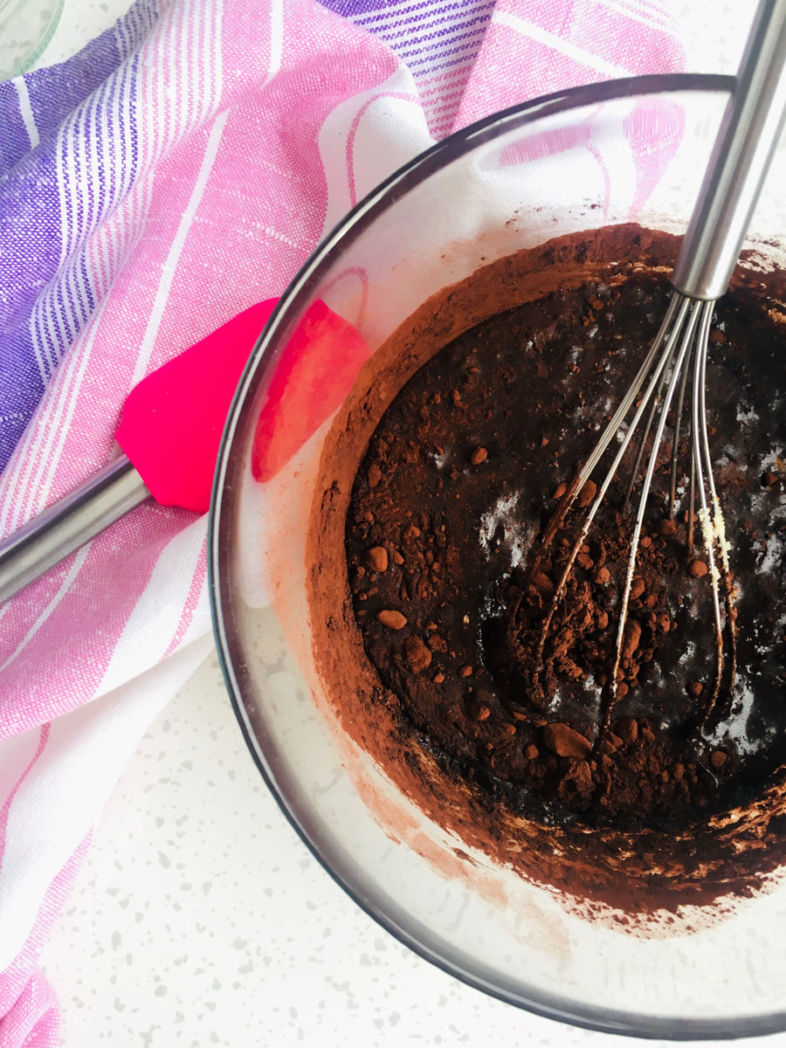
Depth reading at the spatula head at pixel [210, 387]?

14.0 inches

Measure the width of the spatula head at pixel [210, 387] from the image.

1.8 inches

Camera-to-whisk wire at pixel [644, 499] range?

13.9 inches

